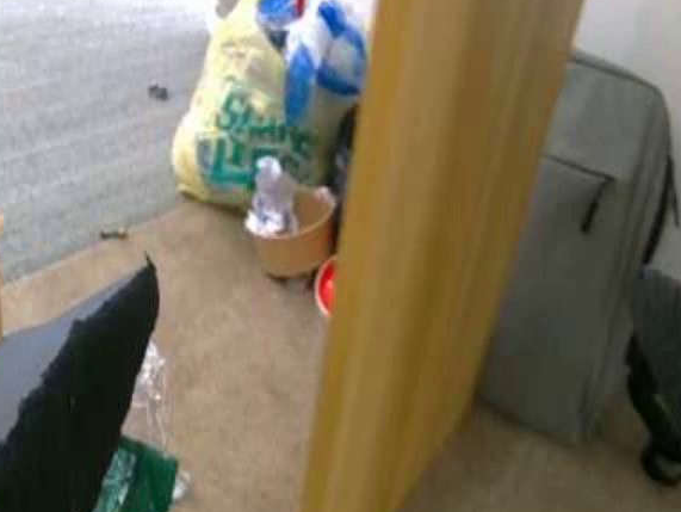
Which is further into the scene, the point at 617,433 or the point at 193,418? Tell me briefly. I think the point at 617,433.
The point at 545,380 from the point at 617,433, distance? A rough figure will do. Tell me briefly. About 16 centimetres, straight-line.
Which one is more in the foreground, the point at 280,205 or the point at 545,380? Tell me briefly. The closer one is the point at 545,380.
What's the depth of the point at 575,339 in this frame? A rough figure will do. Tell me briefly. Its depth is about 75 centimetres.
Need the closer of the point at 26,398 and the point at 403,307 to the camera. Tell me briefly. The point at 26,398 is the nearer one.
